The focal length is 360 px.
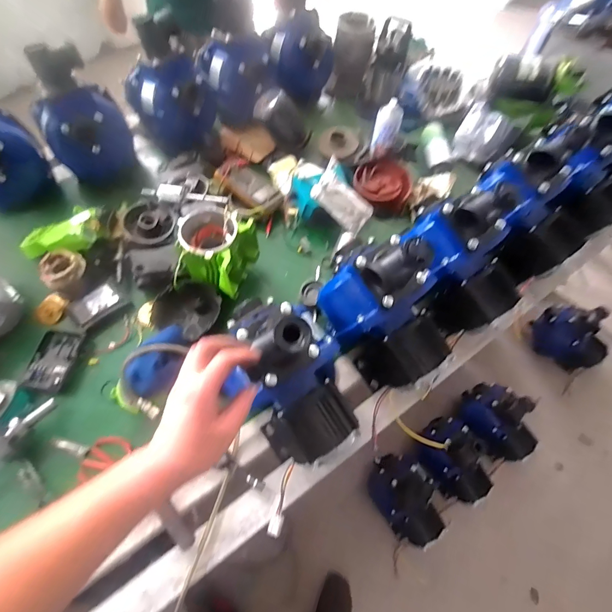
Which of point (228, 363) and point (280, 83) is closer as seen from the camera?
point (228, 363)

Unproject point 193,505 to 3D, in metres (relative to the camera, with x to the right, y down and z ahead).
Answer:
(-0.200, 0.352, 0.640)

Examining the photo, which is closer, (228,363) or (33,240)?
(228,363)

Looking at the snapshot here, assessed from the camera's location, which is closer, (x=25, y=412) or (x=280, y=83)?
(x=25, y=412)

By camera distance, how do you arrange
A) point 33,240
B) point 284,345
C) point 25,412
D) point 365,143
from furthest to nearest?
point 365,143
point 33,240
point 25,412
point 284,345

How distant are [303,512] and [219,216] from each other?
104.9 centimetres

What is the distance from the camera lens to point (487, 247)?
2.281 feet

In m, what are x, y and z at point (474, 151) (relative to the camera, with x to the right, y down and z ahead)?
(0.485, -0.444, 1.040)

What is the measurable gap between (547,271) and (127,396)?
91.9 cm

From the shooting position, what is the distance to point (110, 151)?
90.4 cm

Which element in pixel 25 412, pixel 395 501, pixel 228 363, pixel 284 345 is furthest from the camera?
pixel 395 501

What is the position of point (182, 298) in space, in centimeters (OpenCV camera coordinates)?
(-27.3, -1.8, 80.3)

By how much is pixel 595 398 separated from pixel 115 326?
1.765 m

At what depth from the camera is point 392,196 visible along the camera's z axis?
95.6 cm

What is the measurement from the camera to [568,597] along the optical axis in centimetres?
147.3

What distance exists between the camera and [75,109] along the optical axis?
802 millimetres

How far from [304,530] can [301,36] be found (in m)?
1.532

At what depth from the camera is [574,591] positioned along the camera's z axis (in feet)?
4.799

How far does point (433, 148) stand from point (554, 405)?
120.2cm

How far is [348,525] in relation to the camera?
4.049 ft

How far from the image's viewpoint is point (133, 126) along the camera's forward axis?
109.4cm

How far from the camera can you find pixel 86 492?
0.332 meters

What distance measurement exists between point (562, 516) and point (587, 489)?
16.7 centimetres
